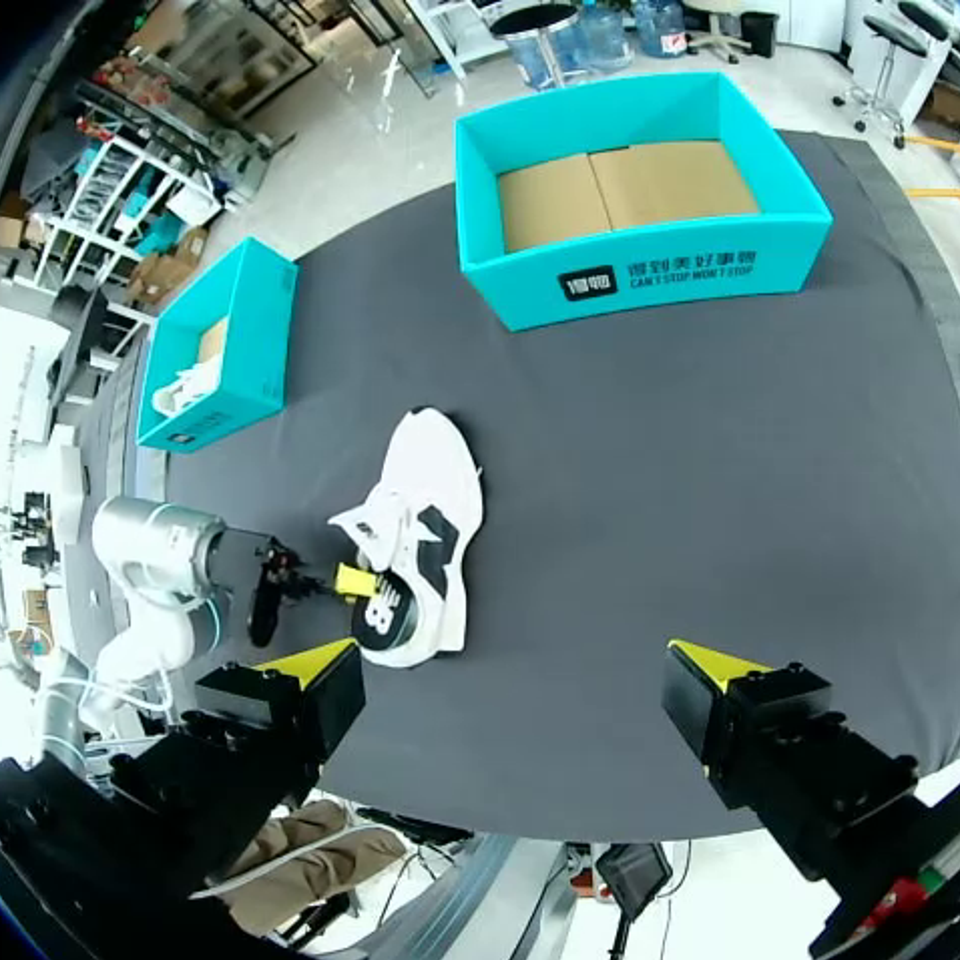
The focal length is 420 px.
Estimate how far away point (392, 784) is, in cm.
49.9
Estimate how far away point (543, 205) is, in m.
0.484
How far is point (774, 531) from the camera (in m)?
0.380
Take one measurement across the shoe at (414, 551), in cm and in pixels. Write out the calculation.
Actual size ≈ 25.1 cm
Endpoints: (391, 435), (435, 654)
Apparent size = √((435 − 391)² + (654 − 435)²) = 223 px
